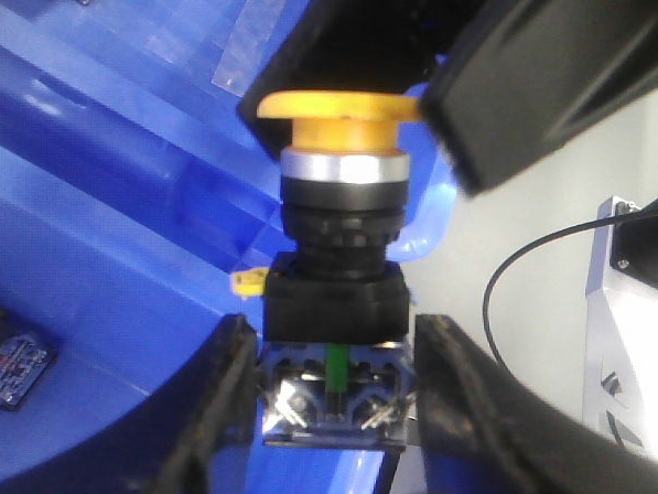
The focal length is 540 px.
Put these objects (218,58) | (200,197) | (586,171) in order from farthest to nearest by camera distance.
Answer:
(586,171) → (218,58) → (200,197)

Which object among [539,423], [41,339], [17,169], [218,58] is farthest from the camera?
[218,58]

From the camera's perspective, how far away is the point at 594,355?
1.709 ft

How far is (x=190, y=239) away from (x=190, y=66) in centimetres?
18.7

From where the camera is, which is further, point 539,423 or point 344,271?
point 344,271

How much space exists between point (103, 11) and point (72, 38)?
0.119 feet

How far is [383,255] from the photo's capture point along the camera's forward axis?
0.400 ft

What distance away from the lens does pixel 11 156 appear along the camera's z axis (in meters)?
0.178

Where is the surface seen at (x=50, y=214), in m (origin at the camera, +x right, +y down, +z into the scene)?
(-0.090, -0.011, 0.177)

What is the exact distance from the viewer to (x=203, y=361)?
0.340 ft

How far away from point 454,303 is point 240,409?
1142mm

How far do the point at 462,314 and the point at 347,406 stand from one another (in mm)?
1122

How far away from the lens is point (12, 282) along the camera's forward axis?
0.784 feet

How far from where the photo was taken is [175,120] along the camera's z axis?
0.209m

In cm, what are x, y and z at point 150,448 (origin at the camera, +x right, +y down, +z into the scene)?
(-2.3, 2.6, 7.3)

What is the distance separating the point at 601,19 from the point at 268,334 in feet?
0.321

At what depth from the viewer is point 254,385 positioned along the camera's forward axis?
0.120 m

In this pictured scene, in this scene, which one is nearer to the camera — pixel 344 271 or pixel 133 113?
pixel 344 271

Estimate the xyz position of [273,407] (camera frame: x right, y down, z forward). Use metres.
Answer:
(-0.012, 0.036, 0.122)

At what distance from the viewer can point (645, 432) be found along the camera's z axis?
494 millimetres

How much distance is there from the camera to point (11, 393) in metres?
0.265

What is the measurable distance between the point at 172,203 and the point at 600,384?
463 mm

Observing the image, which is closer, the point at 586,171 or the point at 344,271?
the point at 344,271
